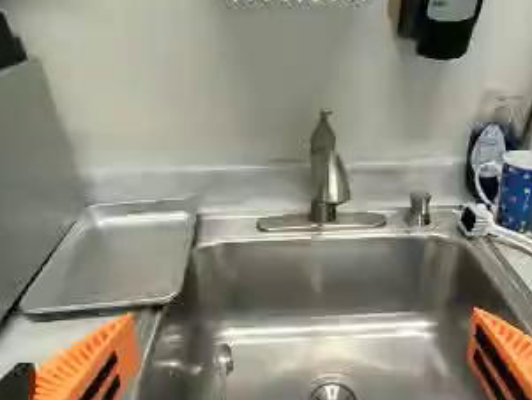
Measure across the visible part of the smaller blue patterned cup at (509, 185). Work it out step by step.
Real size ≈ 13.5 cm
Endpoints: (495, 219), (524, 150)
Size in the image = √((524 - 495)² + (219 - 150)²) = 75 px
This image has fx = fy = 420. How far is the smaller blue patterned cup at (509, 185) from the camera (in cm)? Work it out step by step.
Distance from the camera = focal length · real size / size in the image = 420 · 13.5 / 75 = 75.6 cm
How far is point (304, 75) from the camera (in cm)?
80.6
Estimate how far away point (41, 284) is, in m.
0.673
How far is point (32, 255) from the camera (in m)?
0.696
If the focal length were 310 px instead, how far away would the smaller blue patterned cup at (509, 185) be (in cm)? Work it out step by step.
Distance from the camera = focal length · real size / size in the image = 310 · 13.5 / 75 = 55.8 cm
